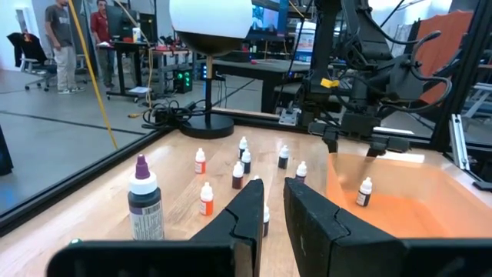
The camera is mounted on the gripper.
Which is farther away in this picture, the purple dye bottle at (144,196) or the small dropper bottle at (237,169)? The small dropper bottle.
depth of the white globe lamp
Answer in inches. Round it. ~21 inches.
